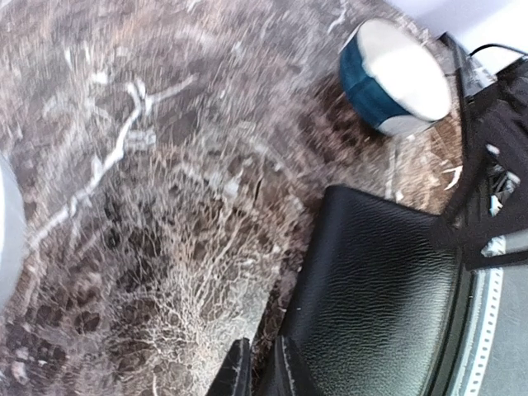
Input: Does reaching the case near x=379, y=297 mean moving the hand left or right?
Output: Right.
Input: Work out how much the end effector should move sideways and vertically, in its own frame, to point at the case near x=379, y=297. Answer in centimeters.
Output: Right: 8.0 cm; down: 4.3 cm.
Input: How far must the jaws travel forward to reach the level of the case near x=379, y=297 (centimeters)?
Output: 6.7 cm.
